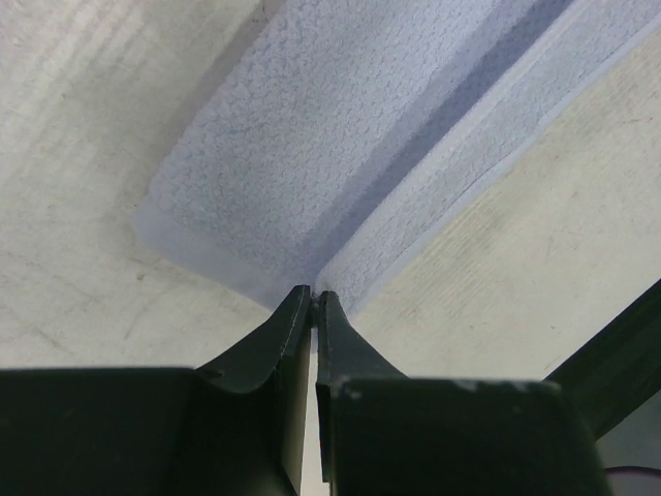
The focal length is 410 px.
Measured from the camera, the spot at pixel x=148, y=364 is 18.9cm away.
Measured from the camera, the spot at pixel x=431, y=168 is 17.5cm away.
Measured from the camera, the spot at pixel x=652, y=218 is 23.8cm away.
Measured from the camera, the spot at pixel x=271, y=359 is 8.4cm away.
Measured from the camera, the spot at pixel x=214, y=222 is 16.4cm away.
